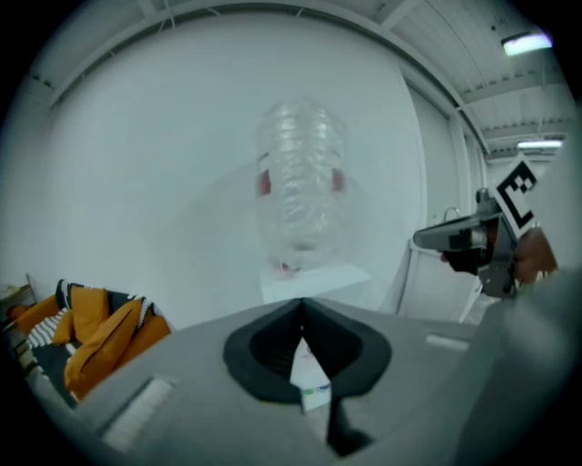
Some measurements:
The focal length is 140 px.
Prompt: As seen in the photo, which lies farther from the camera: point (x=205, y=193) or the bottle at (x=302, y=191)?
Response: Point (x=205, y=193) is more distant.

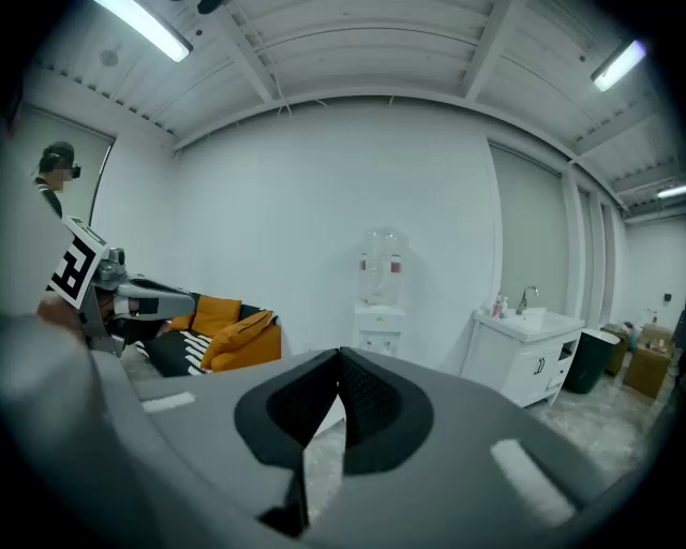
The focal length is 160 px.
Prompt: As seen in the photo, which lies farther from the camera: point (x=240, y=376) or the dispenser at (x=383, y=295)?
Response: The dispenser at (x=383, y=295) is more distant.

